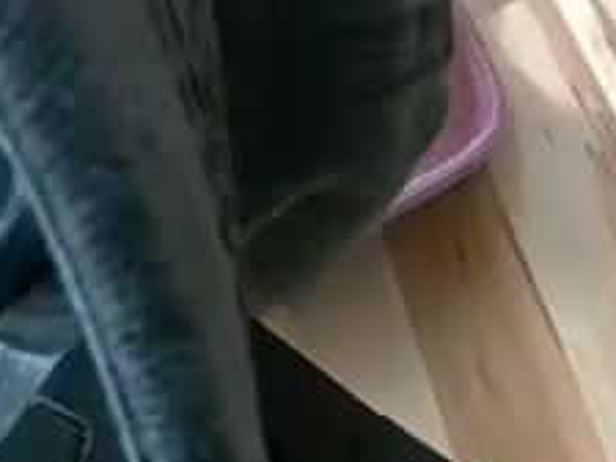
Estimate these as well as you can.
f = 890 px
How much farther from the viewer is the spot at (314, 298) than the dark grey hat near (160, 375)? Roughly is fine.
Around 291 millimeters.

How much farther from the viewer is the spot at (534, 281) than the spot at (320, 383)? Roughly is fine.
Around 233 millimeters.

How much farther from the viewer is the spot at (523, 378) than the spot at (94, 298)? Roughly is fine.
Around 249 millimeters.

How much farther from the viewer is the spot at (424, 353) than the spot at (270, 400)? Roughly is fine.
Around 247 millimeters.

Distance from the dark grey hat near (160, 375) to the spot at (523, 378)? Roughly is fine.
Around 264 millimeters.

